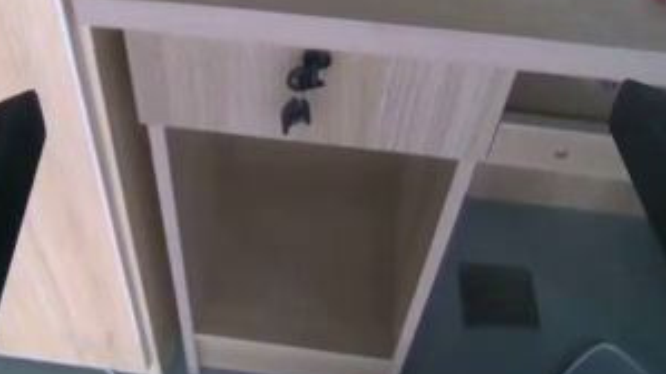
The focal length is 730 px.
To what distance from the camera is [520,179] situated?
1.237 metres

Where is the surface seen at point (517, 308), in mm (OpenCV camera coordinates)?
(277, 184, 1168)

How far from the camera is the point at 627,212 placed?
1.290 metres

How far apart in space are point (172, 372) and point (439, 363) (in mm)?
390

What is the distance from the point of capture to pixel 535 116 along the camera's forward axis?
1.962ft

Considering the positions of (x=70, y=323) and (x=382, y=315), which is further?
(x=382, y=315)

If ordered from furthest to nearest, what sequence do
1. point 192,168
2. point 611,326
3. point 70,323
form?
point 611,326 > point 70,323 > point 192,168

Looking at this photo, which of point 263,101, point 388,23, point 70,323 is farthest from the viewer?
point 70,323

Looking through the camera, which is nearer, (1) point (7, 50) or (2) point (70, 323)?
(1) point (7, 50)

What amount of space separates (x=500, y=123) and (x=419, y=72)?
0.288 ft

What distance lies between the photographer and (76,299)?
851 millimetres

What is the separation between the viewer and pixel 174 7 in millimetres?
497

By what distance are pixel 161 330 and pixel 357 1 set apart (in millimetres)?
603

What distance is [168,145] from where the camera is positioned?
2.199ft

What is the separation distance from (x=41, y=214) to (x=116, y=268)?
11.2 cm

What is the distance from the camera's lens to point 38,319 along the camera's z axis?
35.46 inches

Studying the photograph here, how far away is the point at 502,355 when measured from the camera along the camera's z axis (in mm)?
1126

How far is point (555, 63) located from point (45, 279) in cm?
60.0

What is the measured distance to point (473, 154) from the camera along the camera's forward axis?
622 millimetres

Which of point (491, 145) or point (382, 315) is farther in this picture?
point (382, 315)

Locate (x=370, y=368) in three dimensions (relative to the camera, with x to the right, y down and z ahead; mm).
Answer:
(47, 244, 1015)

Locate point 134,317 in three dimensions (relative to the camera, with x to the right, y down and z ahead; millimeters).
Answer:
(-240, 158, 874)

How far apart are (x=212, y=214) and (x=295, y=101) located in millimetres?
481
